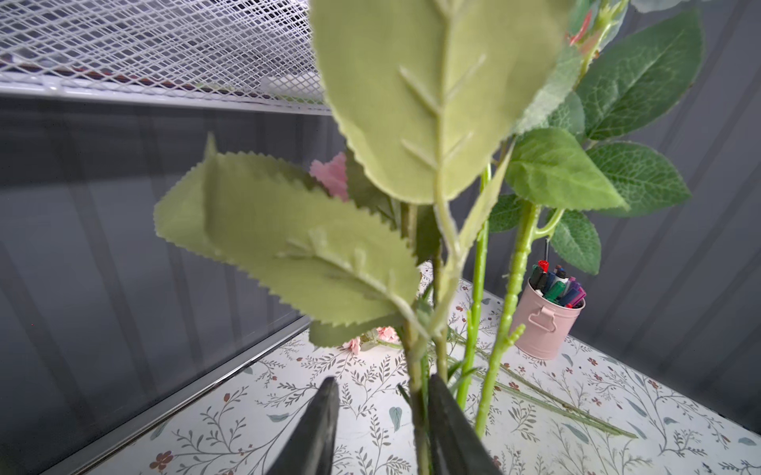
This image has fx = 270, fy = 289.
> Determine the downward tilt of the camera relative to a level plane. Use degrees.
27
